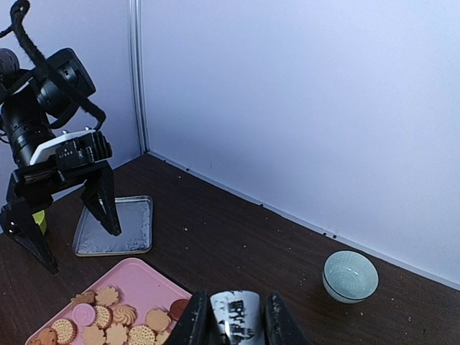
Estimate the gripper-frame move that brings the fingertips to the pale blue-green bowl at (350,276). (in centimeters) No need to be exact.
22 cm right, then 26 cm down, then 23 cm forward
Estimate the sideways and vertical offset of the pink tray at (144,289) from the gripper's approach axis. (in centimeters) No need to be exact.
16 cm left, then 27 cm down
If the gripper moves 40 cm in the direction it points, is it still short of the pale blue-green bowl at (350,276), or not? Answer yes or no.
No
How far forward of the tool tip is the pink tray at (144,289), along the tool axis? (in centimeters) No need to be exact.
21 cm
